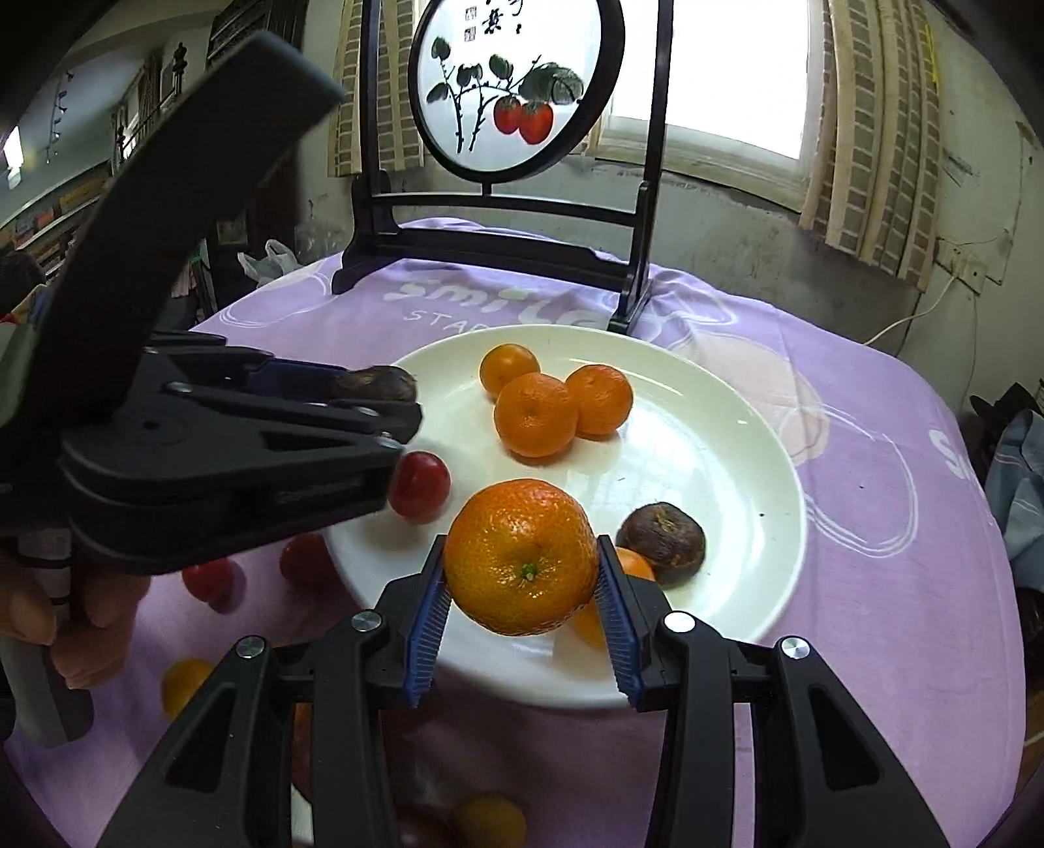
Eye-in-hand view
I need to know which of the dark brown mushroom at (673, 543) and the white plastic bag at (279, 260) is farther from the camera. the white plastic bag
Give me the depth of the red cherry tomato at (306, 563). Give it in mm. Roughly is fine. approximately 155 millimetres
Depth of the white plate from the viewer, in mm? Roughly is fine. approximately 240 millimetres
